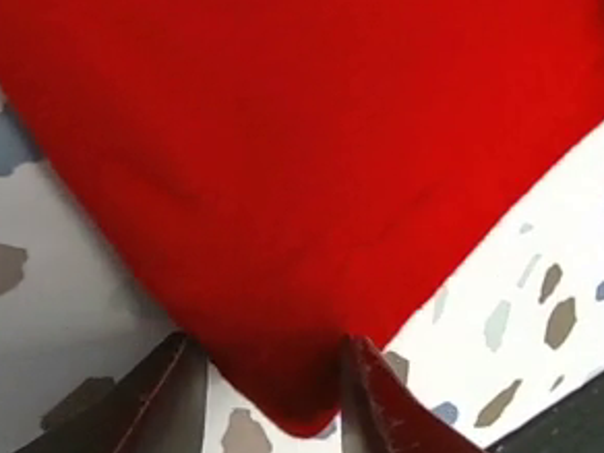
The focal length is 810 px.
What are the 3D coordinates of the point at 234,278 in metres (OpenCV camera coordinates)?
(-0.012, 0.009, 0.144)

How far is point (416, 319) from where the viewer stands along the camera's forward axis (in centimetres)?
19.3

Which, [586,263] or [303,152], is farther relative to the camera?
[586,263]

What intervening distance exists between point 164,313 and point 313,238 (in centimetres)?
3.1

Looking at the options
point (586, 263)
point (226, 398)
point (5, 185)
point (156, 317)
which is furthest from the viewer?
point (586, 263)

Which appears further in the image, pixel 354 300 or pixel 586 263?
pixel 586 263

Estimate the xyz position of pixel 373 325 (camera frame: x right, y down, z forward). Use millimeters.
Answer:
(15, 21, 174)

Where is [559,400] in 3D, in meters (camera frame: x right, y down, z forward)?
(0.084, 0.056, 0.261)

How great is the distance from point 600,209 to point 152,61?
15.0 cm

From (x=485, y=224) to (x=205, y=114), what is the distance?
0.08 metres

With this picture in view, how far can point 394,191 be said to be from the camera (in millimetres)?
162

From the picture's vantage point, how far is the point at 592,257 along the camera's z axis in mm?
233

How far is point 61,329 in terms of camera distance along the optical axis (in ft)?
0.44

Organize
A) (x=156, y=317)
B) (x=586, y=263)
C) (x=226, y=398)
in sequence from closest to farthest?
(x=156, y=317), (x=226, y=398), (x=586, y=263)

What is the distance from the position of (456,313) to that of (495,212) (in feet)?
0.10

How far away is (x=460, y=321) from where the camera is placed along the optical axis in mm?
205

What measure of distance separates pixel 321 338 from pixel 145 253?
4.8 centimetres

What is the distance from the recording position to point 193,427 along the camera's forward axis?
130mm

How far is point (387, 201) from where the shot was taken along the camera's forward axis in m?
0.16

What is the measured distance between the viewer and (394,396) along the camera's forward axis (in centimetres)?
11.0

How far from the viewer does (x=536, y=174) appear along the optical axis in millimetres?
191

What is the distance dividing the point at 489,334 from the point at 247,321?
90mm

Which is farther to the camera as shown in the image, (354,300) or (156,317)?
(354,300)
